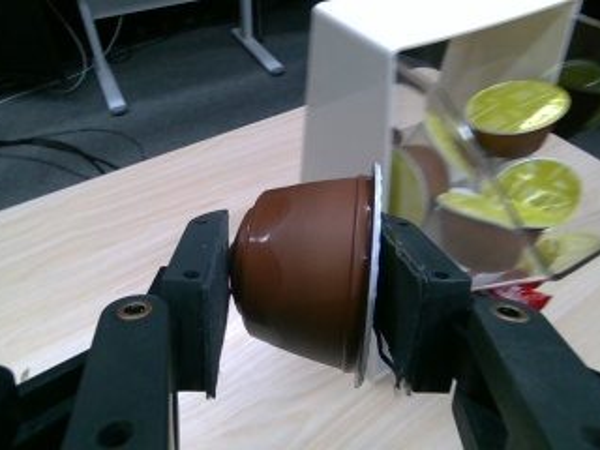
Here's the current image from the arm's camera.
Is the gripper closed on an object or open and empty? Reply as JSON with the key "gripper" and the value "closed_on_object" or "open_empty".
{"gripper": "closed_on_object"}
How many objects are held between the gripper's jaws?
Just one
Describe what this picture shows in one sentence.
A black two-jaw gripper holds a brown capsule above a light wood table, beside a white holder with a clear front containing more capsules with yellow-green lids.
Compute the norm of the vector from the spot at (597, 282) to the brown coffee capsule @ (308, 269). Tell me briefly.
That's roughly 45.4 cm.
